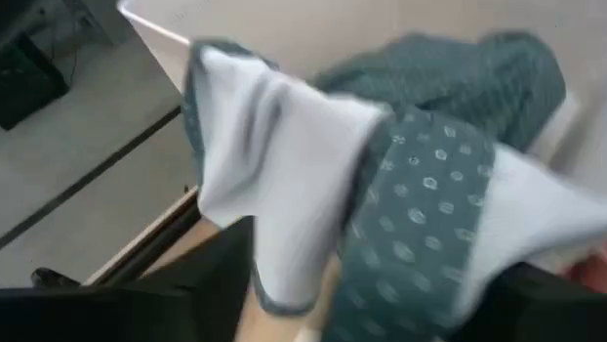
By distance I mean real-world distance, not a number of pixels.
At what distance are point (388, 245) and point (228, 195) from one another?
0.236 ft

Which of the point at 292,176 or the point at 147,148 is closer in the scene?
the point at 292,176

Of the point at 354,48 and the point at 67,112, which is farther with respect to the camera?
the point at 67,112

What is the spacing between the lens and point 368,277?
66 mm

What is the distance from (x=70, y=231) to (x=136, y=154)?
48.3cm

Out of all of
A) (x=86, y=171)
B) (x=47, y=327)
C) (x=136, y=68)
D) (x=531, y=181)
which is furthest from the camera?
(x=136, y=68)

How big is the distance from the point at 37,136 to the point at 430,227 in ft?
8.48

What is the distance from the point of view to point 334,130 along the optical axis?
0.09 metres

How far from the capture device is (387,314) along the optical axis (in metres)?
0.07

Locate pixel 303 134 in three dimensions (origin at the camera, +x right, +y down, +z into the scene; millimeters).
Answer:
(0, -12, 100)

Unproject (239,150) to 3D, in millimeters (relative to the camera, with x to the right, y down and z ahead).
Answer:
(-23, -7, 113)

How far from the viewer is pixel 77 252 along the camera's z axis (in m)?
1.41

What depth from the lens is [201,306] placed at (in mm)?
63

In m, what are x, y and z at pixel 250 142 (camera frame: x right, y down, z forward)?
(-0.019, -0.010, 0.112)

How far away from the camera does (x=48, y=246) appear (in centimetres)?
146.1

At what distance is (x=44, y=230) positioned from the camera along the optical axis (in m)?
1.53

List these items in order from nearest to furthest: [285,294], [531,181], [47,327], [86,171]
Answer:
[47,327]
[531,181]
[285,294]
[86,171]

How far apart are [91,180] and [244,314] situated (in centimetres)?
175.6

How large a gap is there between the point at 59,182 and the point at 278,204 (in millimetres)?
2083

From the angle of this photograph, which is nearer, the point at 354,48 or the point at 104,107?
the point at 354,48

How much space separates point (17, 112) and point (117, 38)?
37.00 inches

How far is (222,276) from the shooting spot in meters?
0.07

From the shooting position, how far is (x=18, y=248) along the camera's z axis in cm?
148.4
